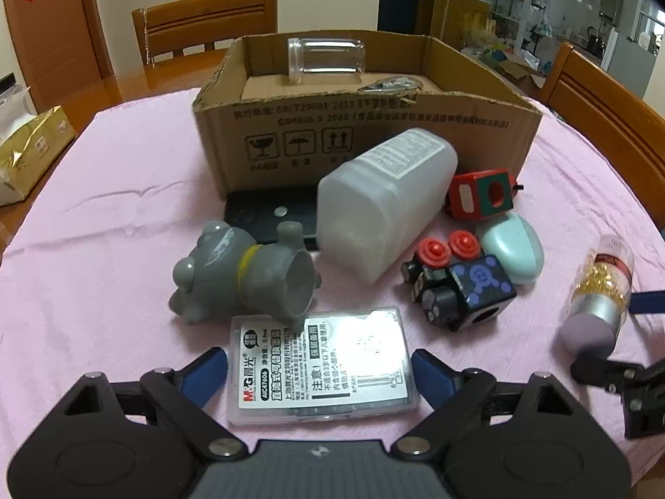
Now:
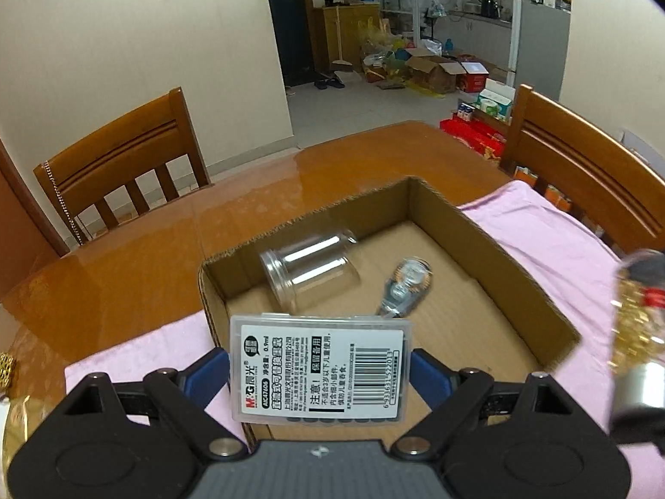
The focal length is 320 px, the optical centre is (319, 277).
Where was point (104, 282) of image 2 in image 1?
[160, 76]
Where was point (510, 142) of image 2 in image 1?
[546, 91]
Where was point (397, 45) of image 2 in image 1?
[497, 47]
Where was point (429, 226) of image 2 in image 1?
[435, 75]
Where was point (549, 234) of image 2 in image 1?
[555, 134]
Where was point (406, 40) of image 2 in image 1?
[507, 46]
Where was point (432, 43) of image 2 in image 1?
[530, 56]
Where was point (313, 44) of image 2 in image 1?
[418, 21]
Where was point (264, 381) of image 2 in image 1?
moved
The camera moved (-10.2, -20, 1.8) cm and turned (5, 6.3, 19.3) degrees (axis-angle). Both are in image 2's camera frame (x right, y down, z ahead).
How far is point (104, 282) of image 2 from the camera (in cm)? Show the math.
In image 1: (160, 76)
Lens distortion: too large to triangulate
Depth ~ 38.6 cm
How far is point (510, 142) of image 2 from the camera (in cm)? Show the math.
In image 1: (546, 91)
Lens distortion: too large to triangulate
Depth ~ 49.3 cm
